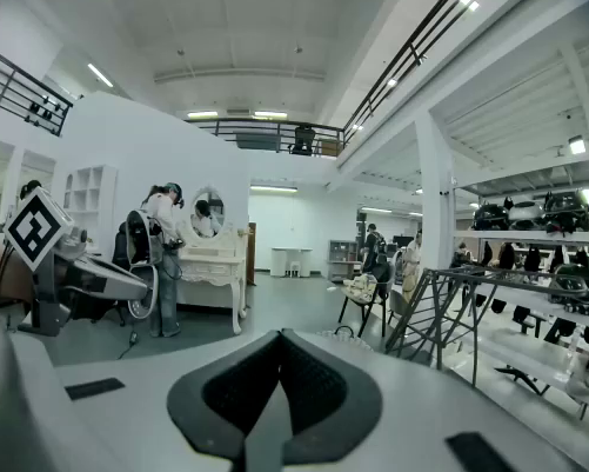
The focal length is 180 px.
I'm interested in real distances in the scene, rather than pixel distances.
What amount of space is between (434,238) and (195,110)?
8.120 metres

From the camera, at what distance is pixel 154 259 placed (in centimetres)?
121.4

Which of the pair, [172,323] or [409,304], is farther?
[172,323]

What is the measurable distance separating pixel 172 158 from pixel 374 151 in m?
2.804

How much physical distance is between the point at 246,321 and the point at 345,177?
10.823ft

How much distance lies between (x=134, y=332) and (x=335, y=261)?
4.592m

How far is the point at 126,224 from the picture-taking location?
1.127 metres

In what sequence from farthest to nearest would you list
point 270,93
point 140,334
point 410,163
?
point 270,93, point 410,163, point 140,334

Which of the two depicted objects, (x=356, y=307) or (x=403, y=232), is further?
(x=403, y=232)

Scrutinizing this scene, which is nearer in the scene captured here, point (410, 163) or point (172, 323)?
point (172, 323)

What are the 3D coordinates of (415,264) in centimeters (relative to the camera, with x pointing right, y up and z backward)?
(198.5, -44.6, -259.0)

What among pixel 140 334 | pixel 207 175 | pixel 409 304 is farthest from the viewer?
pixel 207 175

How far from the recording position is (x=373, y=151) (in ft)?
8.083

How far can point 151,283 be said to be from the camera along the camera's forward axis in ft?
3.944

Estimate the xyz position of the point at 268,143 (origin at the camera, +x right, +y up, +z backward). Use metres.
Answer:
(-0.572, 2.121, -3.772)

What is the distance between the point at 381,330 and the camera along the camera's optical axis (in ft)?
6.108

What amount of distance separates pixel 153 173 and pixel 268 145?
276.6cm

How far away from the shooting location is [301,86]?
189.25 inches

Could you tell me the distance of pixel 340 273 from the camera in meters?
4.936

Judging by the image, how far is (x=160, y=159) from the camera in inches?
71.84

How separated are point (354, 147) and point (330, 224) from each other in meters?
2.450

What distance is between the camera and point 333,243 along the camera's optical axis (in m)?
5.003

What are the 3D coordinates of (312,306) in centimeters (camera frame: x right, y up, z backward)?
(27.5, -107.4, -258.3)
